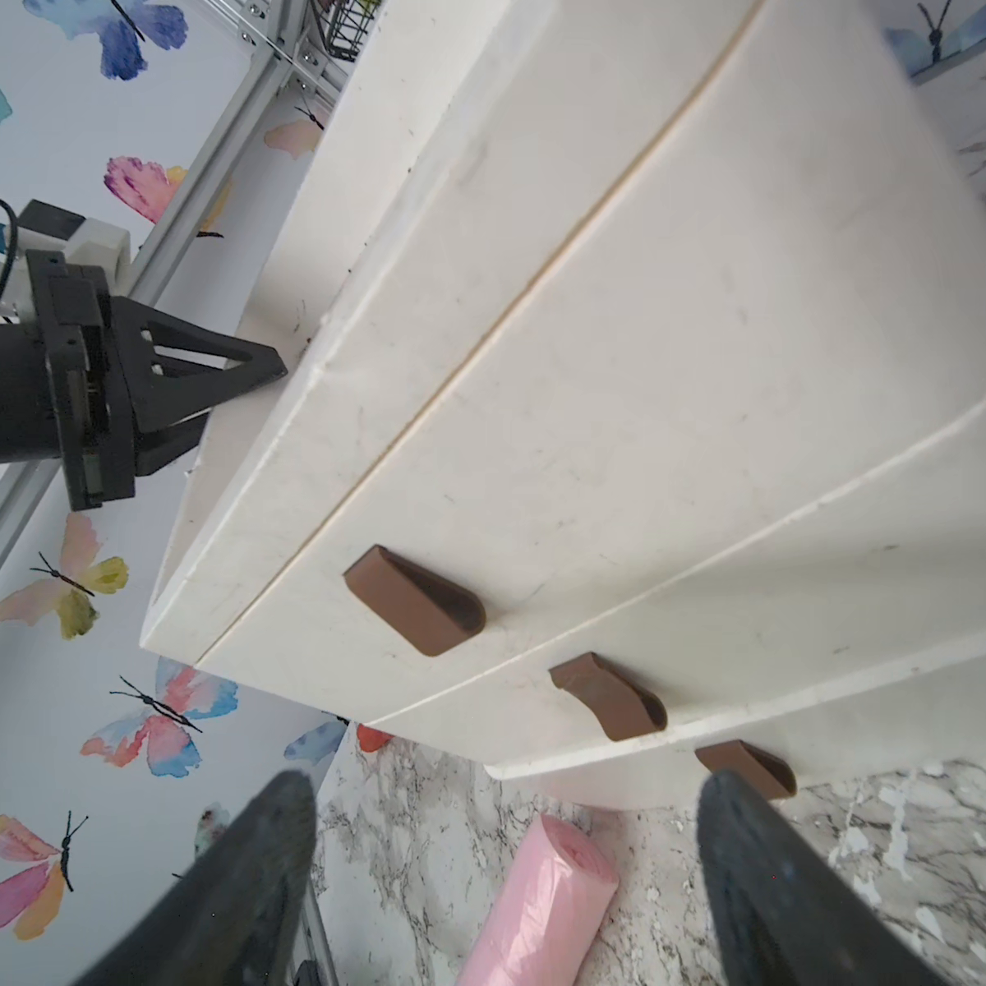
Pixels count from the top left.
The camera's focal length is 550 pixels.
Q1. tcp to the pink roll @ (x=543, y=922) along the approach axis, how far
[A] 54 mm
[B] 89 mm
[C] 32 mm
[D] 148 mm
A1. B

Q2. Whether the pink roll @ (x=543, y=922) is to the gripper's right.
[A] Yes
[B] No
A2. A

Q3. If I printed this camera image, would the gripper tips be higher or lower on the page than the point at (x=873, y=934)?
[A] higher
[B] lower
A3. A

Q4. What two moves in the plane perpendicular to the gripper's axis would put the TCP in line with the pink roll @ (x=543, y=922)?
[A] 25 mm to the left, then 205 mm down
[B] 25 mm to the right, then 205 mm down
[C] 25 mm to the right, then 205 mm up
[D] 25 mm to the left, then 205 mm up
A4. B

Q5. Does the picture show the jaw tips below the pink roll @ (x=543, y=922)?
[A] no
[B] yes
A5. A

